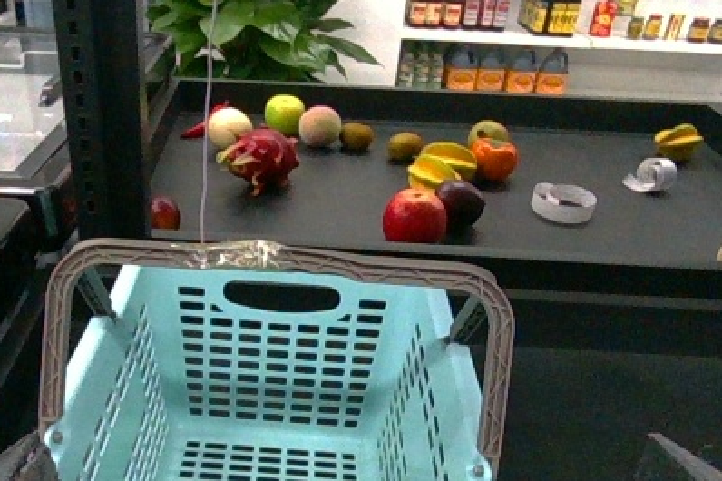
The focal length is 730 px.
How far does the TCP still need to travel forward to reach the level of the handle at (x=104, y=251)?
~12.7 inches.

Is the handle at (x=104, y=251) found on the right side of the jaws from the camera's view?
No.

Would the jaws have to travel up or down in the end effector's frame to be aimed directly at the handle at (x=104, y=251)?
Down.

